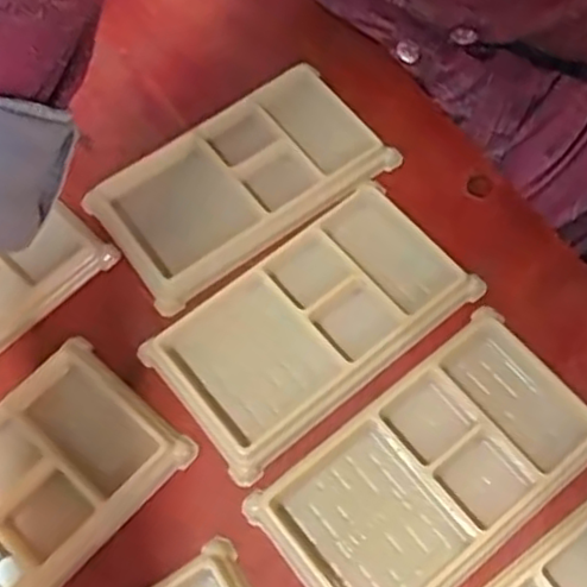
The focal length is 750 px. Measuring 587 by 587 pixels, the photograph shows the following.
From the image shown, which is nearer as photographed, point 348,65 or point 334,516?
point 334,516

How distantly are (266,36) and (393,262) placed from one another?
15.4 cm

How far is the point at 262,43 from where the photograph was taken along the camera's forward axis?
1.344 ft

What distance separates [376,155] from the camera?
0.366 metres

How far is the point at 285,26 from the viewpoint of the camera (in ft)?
1.367

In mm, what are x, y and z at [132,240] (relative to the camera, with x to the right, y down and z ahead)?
(-75, -25, 359)

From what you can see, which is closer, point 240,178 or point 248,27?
point 240,178

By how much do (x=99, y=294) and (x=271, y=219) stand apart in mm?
88

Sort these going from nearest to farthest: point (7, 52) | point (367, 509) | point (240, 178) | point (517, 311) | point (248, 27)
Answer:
1. point (7, 52)
2. point (367, 509)
3. point (517, 311)
4. point (240, 178)
5. point (248, 27)

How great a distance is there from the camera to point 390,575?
286mm

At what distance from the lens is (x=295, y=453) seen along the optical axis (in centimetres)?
31.0

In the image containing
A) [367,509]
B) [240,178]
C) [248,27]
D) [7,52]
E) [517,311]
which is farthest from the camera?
[248,27]

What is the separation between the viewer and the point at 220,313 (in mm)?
339

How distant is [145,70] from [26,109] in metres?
0.180

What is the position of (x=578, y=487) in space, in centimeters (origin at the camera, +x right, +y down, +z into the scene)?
(11.5, 7.9, 29.3)

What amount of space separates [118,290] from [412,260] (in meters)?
0.139

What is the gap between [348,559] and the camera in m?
0.291

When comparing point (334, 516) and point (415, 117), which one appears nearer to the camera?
point (334, 516)

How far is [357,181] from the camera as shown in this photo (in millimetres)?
365

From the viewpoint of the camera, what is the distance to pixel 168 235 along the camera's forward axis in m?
0.360

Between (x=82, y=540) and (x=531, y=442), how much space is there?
0.183 meters

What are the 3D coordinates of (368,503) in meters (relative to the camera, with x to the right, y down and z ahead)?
(0.031, 0.086, 0.301)

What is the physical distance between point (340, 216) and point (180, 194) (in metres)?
0.080
